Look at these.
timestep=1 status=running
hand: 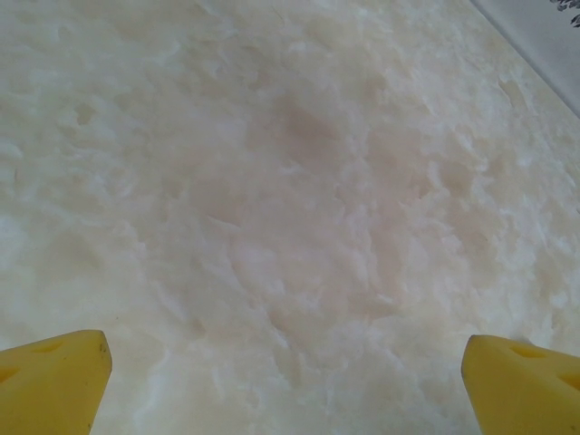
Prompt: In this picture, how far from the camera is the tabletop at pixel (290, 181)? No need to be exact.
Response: roughly 10 inches

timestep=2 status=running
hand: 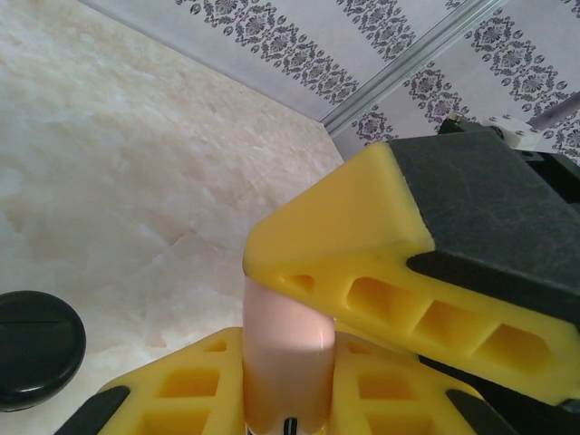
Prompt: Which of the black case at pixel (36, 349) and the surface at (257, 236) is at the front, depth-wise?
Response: the surface at (257, 236)

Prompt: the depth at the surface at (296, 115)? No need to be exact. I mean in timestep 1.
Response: roughly 11 inches

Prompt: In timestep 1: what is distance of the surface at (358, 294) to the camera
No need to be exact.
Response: roughly 10 inches

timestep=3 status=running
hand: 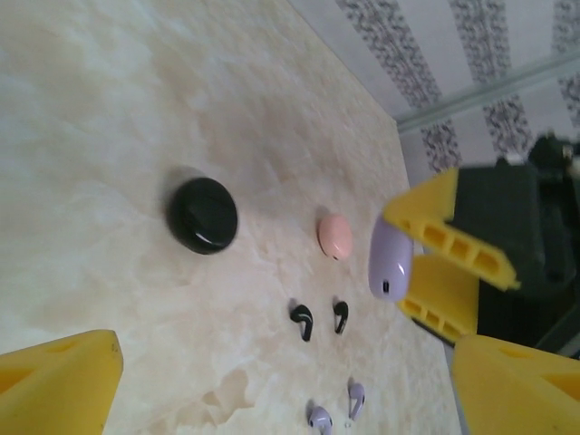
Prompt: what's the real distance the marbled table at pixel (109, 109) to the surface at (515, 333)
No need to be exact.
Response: roughly 10 inches

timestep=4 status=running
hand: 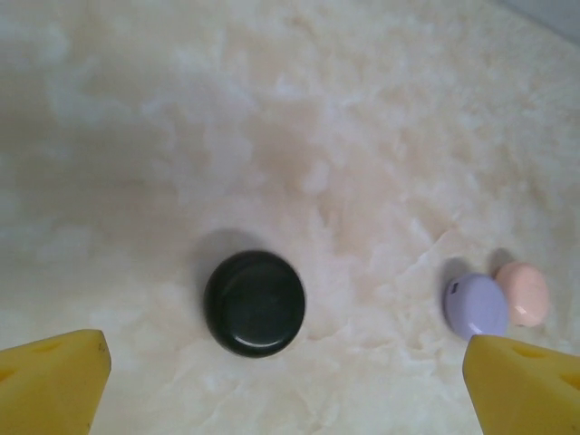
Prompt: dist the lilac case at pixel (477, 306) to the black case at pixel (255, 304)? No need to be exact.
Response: roughly 6 inches

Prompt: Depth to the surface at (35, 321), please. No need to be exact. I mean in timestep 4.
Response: roughly 5 inches

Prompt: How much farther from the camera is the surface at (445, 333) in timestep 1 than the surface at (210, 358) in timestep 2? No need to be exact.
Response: 8 inches

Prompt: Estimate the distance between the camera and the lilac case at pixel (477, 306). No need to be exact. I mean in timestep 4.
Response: roughly 9 inches

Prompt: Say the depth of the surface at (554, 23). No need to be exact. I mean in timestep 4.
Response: roughly 19 inches

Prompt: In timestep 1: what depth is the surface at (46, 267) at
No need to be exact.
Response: roughly 8 inches

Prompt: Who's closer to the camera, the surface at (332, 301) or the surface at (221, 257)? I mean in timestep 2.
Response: the surface at (332, 301)

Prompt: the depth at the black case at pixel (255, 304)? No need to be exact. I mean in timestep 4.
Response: roughly 6 inches

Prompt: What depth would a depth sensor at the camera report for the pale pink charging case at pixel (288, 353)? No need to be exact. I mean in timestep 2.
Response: roughly 3 inches

